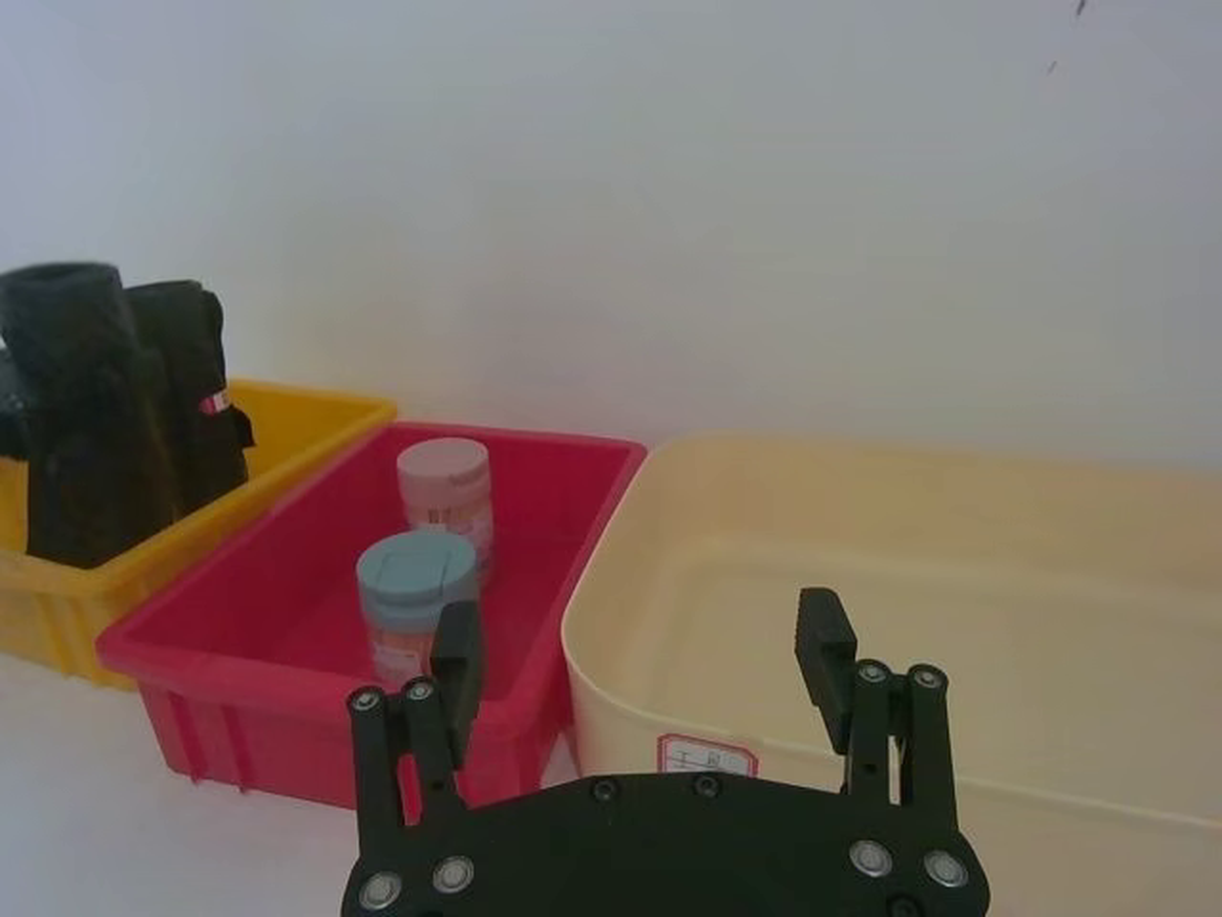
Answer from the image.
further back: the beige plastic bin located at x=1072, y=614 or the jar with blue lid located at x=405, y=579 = The beige plastic bin.
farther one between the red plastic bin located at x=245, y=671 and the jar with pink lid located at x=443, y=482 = The jar with pink lid.
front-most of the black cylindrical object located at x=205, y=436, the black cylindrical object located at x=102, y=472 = The black cylindrical object located at x=102, y=472.
